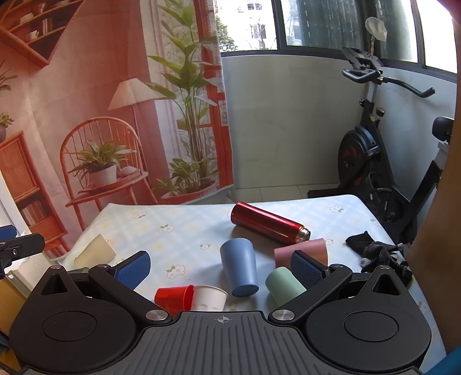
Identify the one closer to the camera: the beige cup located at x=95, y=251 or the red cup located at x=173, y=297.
The closer one is the red cup.
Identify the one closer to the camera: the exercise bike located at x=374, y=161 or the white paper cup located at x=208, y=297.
The closer one is the white paper cup.
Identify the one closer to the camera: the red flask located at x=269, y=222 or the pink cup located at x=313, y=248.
The closer one is the pink cup.
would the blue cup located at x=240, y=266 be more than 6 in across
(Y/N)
N.
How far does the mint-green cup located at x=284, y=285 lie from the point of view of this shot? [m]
0.361 m from the camera.
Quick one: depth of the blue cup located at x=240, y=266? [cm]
40.1 cm or so.
